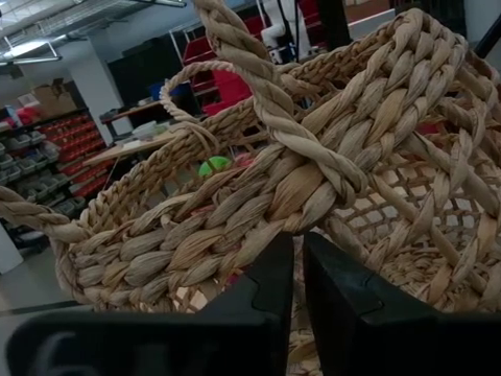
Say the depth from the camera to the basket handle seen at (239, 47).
The camera is separated from the basket handle seen at (239, 47) by 5 inches.
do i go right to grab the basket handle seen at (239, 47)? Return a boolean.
False
